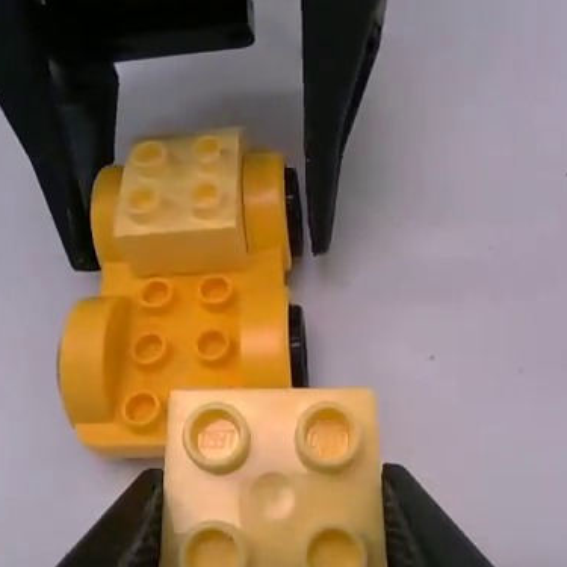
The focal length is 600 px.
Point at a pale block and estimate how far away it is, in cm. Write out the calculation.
Location: (180, 201)
Edges: (118, 205), (241, 200)
Size in pixels = sqrt((241 - 118)^2 + (205 - 200)^2) = 123 px
Real size ≈ 3.1 cm
Distance = focal length * real size / size in pixels = 600 * 3.1 / 123 = 15.1 cm
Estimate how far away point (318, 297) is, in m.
0.176
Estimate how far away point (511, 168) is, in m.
0.195
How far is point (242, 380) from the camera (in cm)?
13.7
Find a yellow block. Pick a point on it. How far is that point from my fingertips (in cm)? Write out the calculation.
Where the fingertips would meet: pixel (276, 501), depth ≈ 9.5 cm
Yellow block: pixel (272, 517), depth ≈ 8.4 cm
Ahead = object depth - fingertip depth = 8.4 - 9.5 = -1.1 cm
Right of the fingertips ≈ -0.1 cm
Down from the fingertips ≈ -0.2 cm
Total distance = sqrt(ahead^2 + right^2 + down^2) = sqrt((-1.1)^2 + (-0.1)^2 + (-0.2)^2) = 1.1 cm
